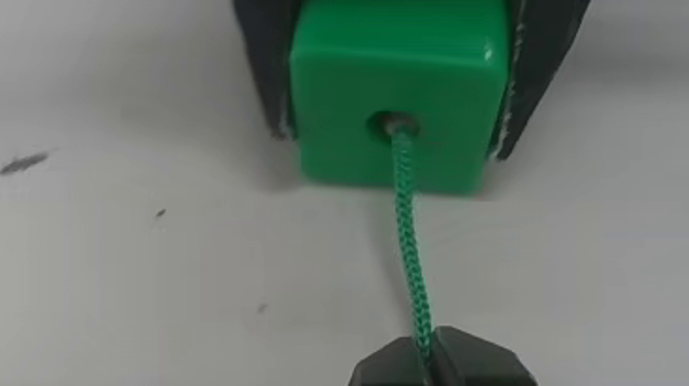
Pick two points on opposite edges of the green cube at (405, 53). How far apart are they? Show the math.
Physical size ≈ 2.7 cm
Opposite edges: (293, 43), (507, 63)
Size in the image = √((507 - 293)² + (63 - 43)²) = 215 px
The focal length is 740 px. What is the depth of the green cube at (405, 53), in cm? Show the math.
Depth = focal length · physical size / size in the image = 740 · 2.7 / 215 = 9.3 cm
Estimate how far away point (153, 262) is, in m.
0.11
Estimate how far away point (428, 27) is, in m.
0.09
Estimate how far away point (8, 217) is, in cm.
11.4
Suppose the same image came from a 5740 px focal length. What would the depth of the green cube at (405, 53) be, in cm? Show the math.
Depth = focal length · physical size / size in the image = 5740 · 2.7 / 215 = 72.1 cm
